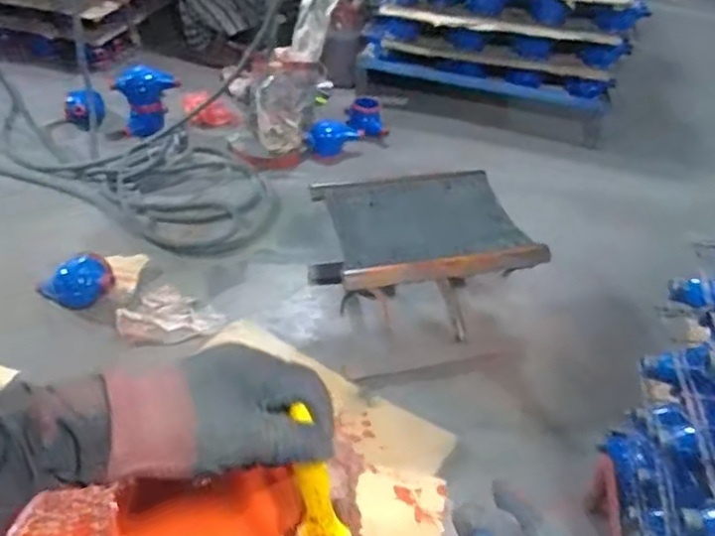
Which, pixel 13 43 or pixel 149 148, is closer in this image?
pixel 149 148

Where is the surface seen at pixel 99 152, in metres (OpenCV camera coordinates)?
(-0.593, -0.266, 1.479)

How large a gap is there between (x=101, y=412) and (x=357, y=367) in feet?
2.589

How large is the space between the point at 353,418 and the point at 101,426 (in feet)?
2.324

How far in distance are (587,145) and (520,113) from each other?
0.668 ft

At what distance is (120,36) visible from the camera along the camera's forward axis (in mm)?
1972

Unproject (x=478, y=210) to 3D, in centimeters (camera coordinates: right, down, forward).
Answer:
(20.5, -9.7, 109.0)

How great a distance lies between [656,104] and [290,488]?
176.9cm

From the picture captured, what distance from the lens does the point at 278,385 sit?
1.222 ft

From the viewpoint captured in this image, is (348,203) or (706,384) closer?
(706,384)

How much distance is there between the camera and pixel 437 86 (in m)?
1.824

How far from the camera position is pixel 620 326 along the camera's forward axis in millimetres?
1105

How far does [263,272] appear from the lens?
1267mm

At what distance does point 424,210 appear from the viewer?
108.9cm

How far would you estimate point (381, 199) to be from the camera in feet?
3.604

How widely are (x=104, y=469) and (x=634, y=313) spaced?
98.9cm

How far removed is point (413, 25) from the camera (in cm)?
169.1

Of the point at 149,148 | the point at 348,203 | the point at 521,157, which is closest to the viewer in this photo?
the point at 348,203

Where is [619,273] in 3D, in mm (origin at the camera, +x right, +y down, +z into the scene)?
(608, 13, 1492)

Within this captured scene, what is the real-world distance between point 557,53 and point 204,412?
1.552 m

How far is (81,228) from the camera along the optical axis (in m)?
1.290

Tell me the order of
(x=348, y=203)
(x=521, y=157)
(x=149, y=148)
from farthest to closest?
(x=521, y=157), (x=149, y=148), (x=348, y=203)

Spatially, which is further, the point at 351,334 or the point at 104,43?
the point at 104,43
